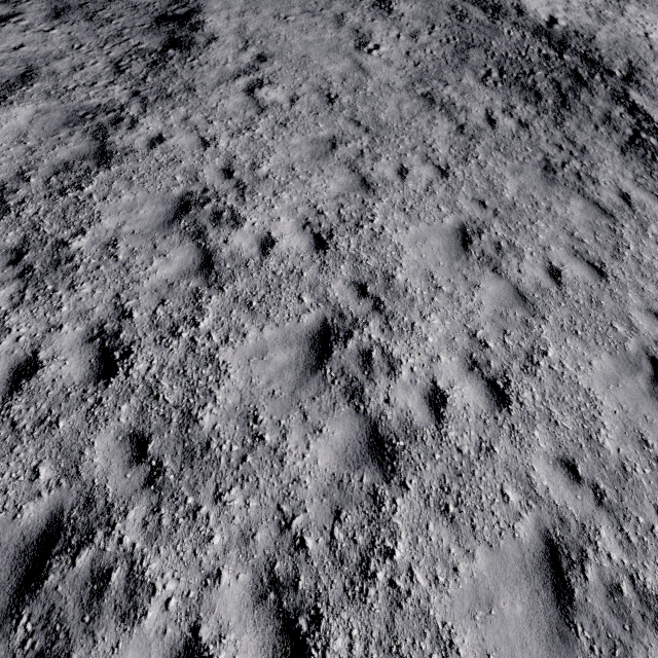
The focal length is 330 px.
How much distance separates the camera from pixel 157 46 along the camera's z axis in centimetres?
995

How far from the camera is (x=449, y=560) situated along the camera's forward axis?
3881 millimetres

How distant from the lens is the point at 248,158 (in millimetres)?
7648

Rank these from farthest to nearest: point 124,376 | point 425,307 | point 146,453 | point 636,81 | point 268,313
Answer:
point 636,81
point 425,307
point 268,313
point 124,376
point 146,453

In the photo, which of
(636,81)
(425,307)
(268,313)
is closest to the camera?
(268,313)

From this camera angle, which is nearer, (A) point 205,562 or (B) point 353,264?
(A) point 205,562

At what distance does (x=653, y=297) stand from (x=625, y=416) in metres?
3.13

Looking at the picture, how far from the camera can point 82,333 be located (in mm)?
4895

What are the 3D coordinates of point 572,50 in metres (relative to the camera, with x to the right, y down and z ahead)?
(9.41, -10.76, 12.73)

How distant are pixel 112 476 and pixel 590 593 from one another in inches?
230

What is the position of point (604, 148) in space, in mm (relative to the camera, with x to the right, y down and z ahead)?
(8072, -5296, 9656)

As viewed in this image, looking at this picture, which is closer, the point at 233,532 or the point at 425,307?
the point at 233,532

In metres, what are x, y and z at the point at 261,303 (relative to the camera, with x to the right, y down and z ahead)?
(-1.13, -0.42, 5.54)

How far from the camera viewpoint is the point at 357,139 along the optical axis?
8617 mm

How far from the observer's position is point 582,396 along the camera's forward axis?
5262 mm

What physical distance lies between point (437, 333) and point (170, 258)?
4854 millimetres

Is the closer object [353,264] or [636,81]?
[353,264]

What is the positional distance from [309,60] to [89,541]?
13.1 meters

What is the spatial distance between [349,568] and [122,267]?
5628 mm

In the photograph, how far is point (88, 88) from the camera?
27.7 feet

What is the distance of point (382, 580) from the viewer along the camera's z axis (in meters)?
3.71

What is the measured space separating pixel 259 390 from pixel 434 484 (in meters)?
2.68

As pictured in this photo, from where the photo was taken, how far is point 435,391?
5.03 m
